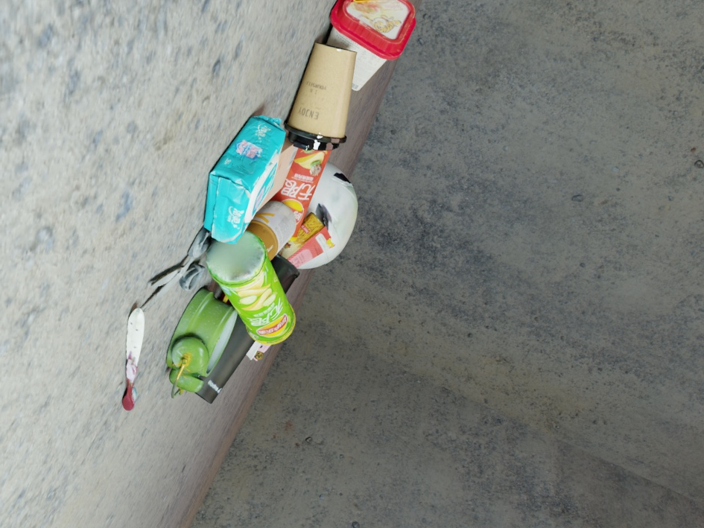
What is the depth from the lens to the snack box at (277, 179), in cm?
98.3
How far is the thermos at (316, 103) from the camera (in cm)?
97.0
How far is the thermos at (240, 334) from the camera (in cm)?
103.6
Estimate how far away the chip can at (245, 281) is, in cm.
86.5
